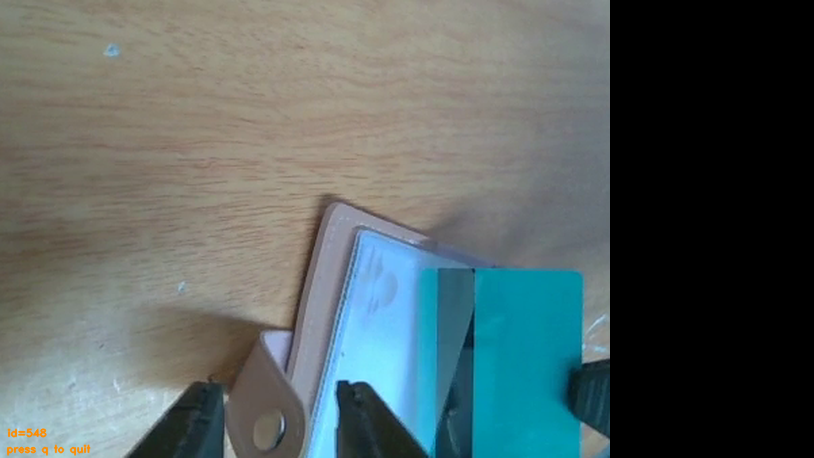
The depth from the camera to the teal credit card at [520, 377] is 18 cm.
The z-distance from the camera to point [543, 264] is 26 cm.
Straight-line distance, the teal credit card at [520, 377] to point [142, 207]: 14 cm.
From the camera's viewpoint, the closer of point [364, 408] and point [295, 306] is point [364, 408].
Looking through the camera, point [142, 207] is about 13 cm away.
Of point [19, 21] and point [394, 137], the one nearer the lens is point [19, 21].
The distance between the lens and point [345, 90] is 17 cm.
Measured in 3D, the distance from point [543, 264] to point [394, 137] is 12 cm.
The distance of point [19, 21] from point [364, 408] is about 10 cm.
